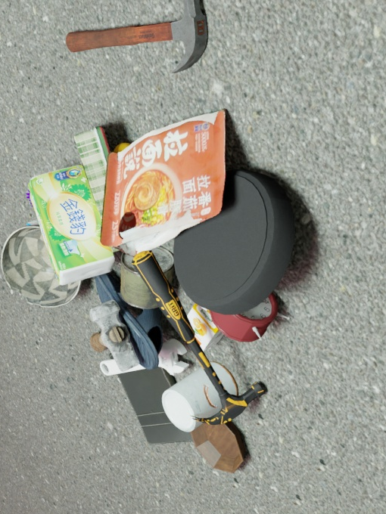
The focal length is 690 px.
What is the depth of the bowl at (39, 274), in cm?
141.0
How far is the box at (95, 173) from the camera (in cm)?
116.5
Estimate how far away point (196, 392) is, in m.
1.15
